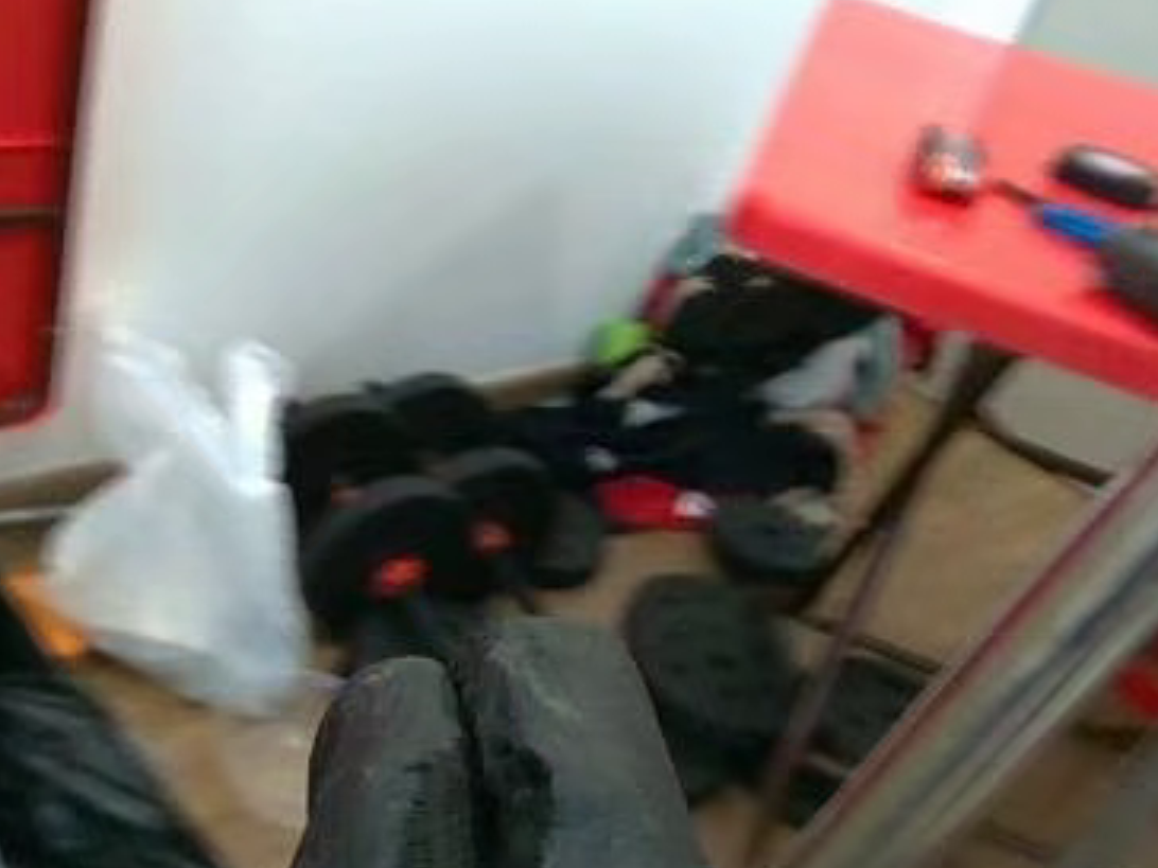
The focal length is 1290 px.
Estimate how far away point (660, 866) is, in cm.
7.2
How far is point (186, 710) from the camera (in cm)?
117.4
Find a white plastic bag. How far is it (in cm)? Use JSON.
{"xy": [173, 564], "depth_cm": 116.6}
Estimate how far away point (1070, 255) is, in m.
0.78
